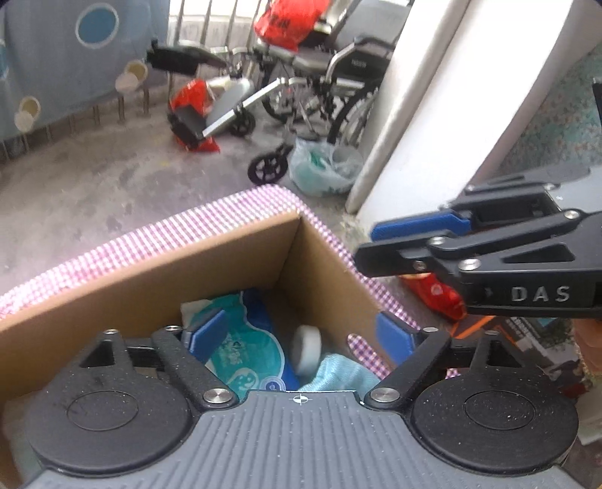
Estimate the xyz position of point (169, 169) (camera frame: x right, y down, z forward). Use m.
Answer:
(-0.528, -0.317, 1.026)

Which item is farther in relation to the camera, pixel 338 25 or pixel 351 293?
pixel 338 25

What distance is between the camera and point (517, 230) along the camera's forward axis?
0.076 m

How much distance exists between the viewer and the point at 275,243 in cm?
24.3

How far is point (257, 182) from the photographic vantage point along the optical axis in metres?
1.091

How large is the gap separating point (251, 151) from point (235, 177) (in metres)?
0.216

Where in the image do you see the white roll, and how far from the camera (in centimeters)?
(307,350), 21.7 centimeters

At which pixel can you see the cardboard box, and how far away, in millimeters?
(151, 278), 170 millimeters

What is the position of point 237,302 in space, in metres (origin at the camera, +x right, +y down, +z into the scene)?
(-0.056, 0.048, 0.243)

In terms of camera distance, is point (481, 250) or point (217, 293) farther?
point (217, 293)

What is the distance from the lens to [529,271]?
0.063 meters

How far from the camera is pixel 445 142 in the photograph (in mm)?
722

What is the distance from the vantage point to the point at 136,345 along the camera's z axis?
0.271ft

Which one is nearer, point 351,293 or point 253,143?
point 351,293

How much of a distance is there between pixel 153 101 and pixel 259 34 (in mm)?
703

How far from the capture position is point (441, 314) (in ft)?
2.894

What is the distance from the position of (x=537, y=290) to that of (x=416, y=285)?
2.946ft

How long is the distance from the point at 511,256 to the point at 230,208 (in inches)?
13.60

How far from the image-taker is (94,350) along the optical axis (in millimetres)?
70
